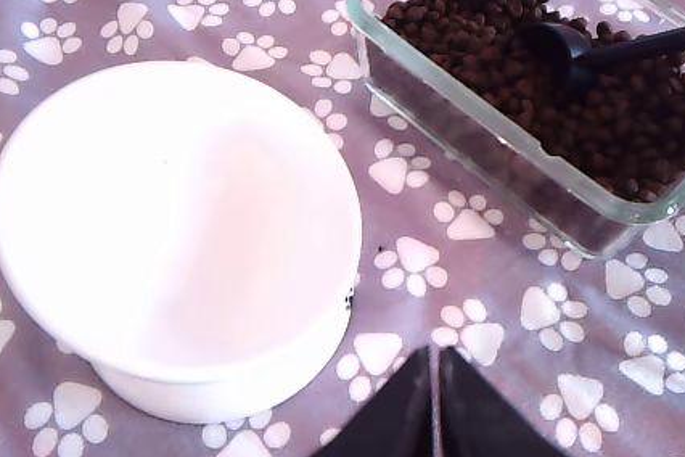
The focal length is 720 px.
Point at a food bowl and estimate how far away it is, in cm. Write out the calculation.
Location: (172, 221)
Edges: (42, 104), (330, 357)
Apparent size = sqrt((330 - 42)^2 + (357 - 104)^2) = 383 px
Physical size ≈ 14.9 cm
Distance from the camera = focal length * physical size / apparent size = 720 * 14.9 / 383 = 28.0 cm
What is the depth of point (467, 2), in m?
0.39
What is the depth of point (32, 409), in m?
0.30
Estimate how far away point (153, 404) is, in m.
0.29
